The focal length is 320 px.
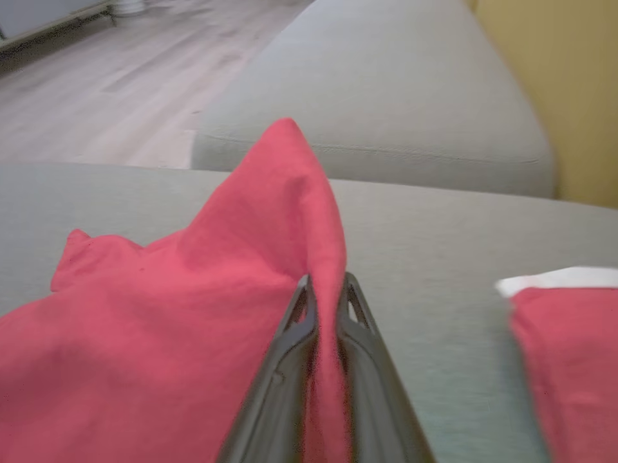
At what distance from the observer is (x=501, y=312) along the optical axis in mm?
193

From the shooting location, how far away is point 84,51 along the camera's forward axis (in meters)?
2.049

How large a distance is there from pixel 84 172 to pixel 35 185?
1.82 inches

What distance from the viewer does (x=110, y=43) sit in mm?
2140

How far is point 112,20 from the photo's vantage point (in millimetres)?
2488

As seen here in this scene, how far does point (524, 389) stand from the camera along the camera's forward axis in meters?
0.158

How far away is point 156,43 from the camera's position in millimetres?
2088

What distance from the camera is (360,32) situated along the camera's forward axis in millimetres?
711

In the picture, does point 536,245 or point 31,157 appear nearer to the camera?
point 536,245

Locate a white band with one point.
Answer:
(587,278)

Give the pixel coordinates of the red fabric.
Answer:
(168, 308)

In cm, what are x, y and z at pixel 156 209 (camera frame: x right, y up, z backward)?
(-13.4, 1.9, -28.7)

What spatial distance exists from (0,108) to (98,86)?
1.390ft

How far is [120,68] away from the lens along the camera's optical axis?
1.761 m

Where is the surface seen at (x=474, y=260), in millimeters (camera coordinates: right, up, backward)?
(122, -21, -228)

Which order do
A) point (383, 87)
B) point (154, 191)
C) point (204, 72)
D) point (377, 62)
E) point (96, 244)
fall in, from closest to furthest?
point (96, 244) → point (154, 191) → point (383, 87) → point (377, 62) → point (204, 72)

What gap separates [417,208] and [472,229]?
0.164 feet

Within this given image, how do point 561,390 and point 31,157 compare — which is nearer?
point 561,390

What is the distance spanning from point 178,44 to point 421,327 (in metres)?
2.363
